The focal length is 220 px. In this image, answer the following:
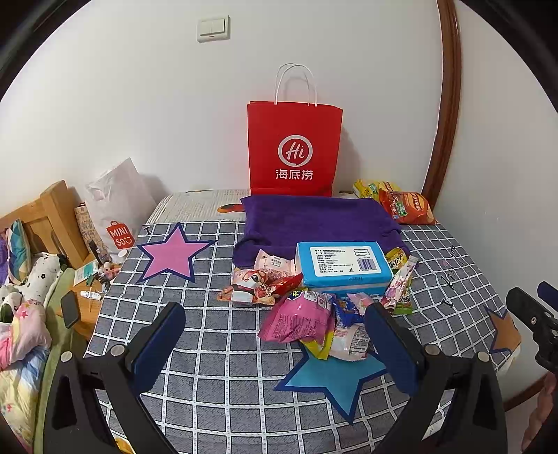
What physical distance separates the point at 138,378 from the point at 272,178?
0.531 m

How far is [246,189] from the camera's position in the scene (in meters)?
0.661

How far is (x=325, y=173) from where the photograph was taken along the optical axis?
20.98 inches

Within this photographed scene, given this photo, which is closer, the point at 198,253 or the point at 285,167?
the point at 198,253

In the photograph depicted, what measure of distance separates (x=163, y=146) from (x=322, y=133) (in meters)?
0.461

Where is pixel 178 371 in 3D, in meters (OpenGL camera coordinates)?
(-0.133, -0.174, -0.232)

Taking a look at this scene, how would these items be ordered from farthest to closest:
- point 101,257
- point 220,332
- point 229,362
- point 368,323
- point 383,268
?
point 101,257 > point 383,268 > point 220,332 > point 229,362 > point 368,323

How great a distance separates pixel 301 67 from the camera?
44.2cm

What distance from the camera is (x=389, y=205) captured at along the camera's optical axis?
0.524 m

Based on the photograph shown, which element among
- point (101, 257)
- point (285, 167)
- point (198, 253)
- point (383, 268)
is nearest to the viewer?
point (383, 268)

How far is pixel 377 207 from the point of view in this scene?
0.526 meters

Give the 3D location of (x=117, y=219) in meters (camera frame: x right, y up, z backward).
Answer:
(-0.463, 0.068, -0.502)

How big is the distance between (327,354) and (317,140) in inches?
17.88

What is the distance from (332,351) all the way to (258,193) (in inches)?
16.96

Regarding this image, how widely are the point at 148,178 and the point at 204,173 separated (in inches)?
7.88

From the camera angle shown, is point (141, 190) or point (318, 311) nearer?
point (318, 311)

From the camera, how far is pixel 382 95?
49.2cm

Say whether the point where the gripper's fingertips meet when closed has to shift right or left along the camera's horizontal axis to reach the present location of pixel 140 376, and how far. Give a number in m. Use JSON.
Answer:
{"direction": "left", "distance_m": 0.050}

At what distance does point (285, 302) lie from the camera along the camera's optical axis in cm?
28.2

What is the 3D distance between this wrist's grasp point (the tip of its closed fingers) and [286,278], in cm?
18.8

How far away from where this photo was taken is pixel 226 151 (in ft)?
1.914

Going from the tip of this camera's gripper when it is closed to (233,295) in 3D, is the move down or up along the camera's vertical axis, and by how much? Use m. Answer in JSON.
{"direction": "down", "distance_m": 0.039}

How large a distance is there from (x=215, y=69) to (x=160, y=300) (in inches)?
22.74

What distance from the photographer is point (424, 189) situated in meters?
0.708

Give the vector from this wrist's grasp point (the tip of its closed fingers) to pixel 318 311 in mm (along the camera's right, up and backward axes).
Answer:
(58, -57, -142)

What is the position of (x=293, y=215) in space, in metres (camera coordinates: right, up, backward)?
(0.044, 0.068, -0.533)

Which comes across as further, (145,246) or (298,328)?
(145,246)
